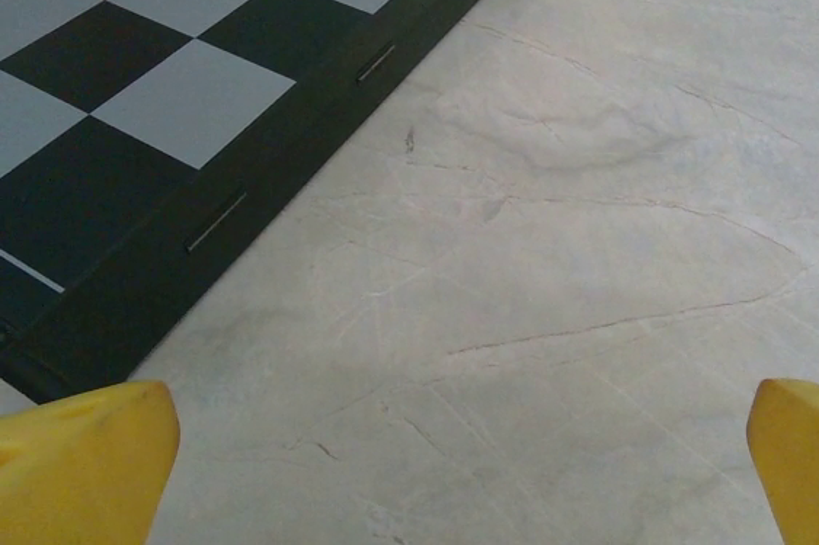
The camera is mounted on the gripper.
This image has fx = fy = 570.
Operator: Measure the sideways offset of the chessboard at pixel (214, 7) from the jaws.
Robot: 3.2 in left
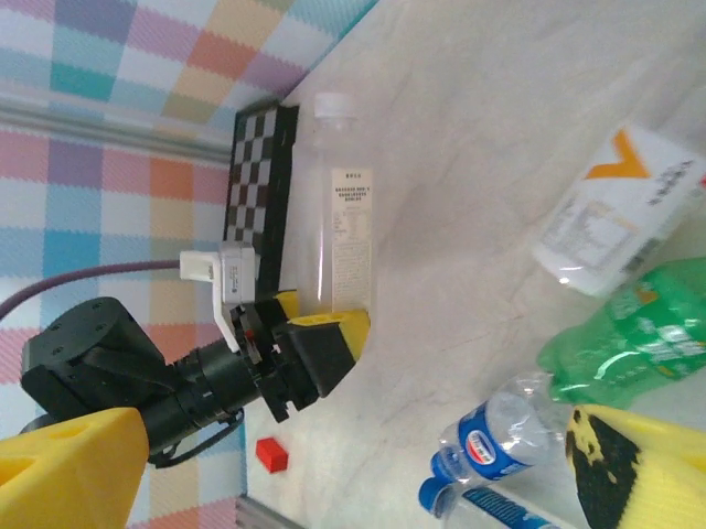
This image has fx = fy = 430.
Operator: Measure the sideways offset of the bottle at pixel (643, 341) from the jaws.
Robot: 6.6 in right
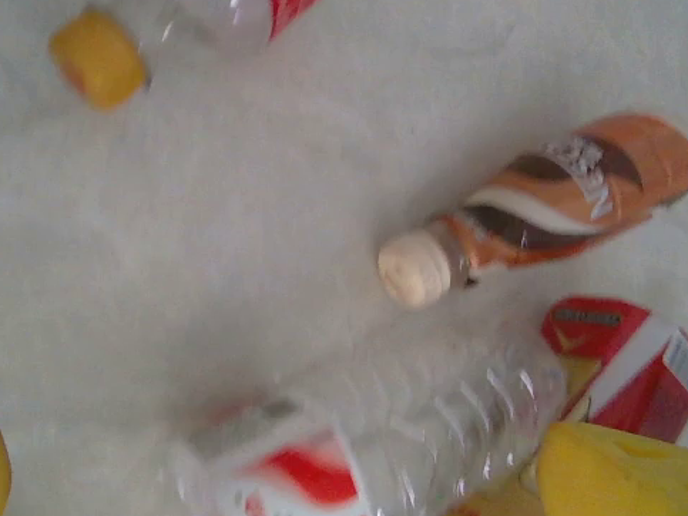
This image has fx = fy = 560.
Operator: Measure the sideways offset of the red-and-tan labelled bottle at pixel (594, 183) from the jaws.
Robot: 5.8 in right
